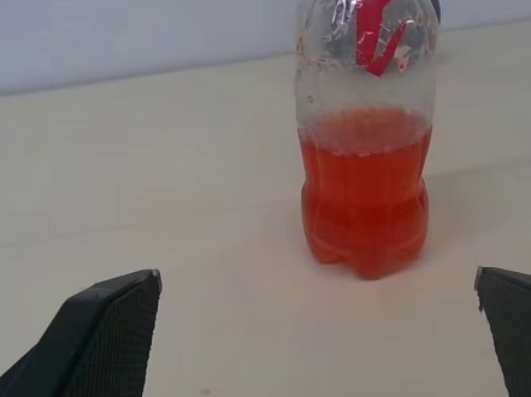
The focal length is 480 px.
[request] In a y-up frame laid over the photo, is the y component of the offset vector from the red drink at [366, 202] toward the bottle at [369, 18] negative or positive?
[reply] Positive.
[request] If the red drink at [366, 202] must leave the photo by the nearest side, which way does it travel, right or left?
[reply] Right.
